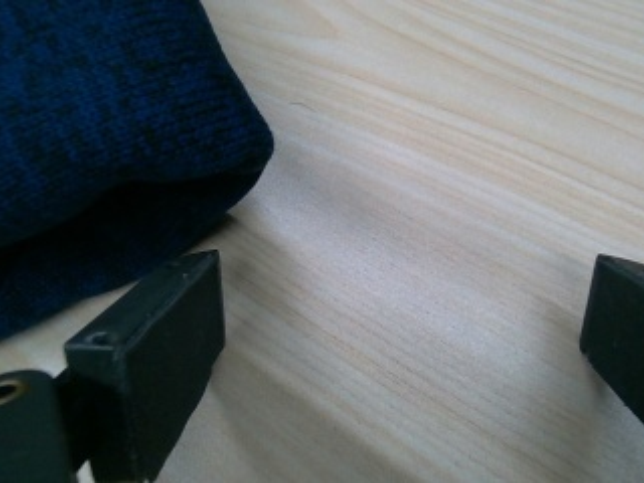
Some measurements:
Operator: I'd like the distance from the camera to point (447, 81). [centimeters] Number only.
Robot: 14.0
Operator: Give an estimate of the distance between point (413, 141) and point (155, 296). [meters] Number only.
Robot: 0.088
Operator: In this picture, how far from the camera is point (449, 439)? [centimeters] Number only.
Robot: 9.0
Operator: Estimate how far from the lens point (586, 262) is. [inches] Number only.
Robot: 4.2
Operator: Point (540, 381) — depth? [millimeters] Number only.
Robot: 94
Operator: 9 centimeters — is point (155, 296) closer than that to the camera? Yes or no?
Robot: Yes.
